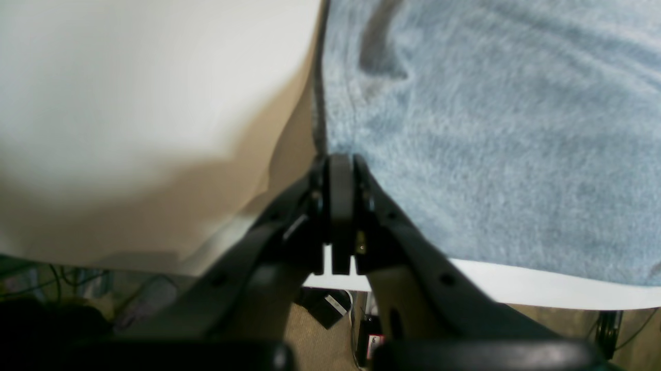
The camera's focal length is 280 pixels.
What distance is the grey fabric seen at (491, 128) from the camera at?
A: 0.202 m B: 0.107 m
A
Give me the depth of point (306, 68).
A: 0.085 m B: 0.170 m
B
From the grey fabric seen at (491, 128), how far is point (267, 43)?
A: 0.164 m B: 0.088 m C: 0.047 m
A
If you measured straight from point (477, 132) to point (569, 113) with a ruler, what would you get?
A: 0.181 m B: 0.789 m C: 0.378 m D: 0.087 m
D
